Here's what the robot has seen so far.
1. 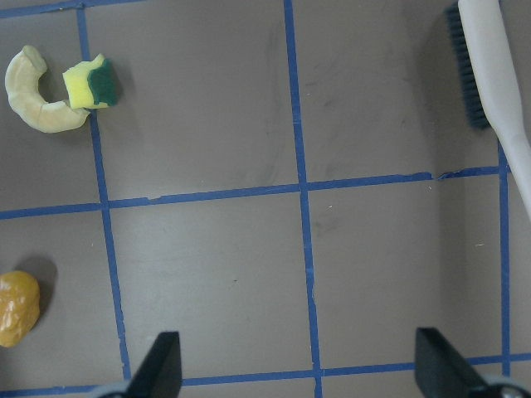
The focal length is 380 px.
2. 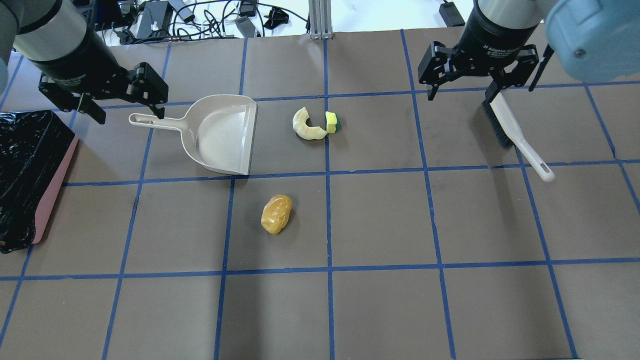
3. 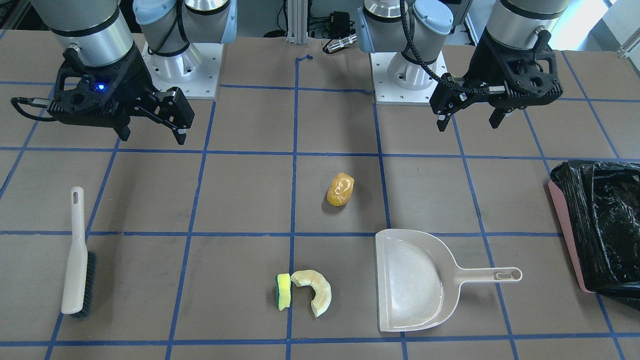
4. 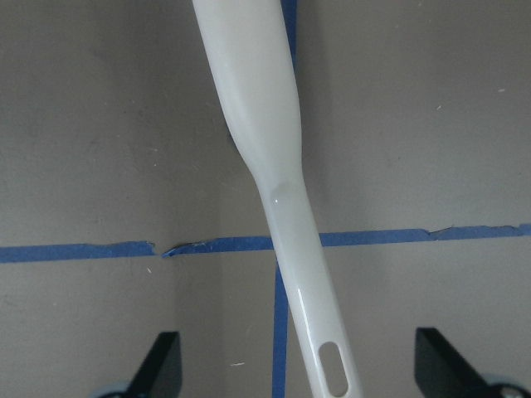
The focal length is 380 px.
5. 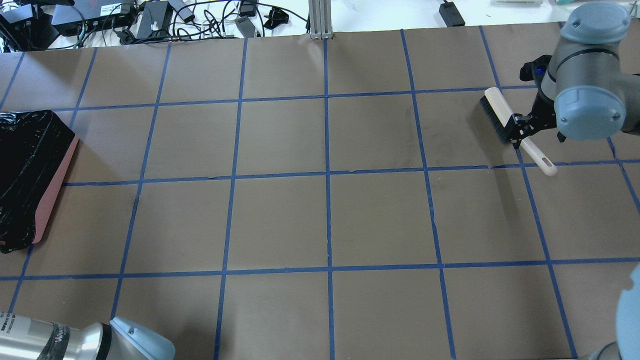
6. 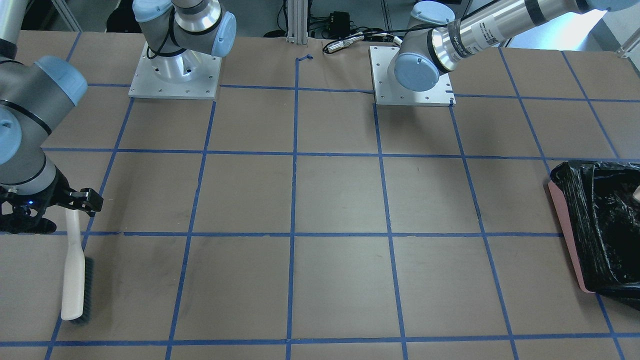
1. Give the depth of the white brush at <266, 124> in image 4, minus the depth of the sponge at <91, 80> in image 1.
-8.8 inches
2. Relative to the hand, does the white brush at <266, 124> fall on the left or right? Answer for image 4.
Left
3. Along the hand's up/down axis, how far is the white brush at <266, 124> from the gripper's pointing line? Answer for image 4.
3.6 inches up
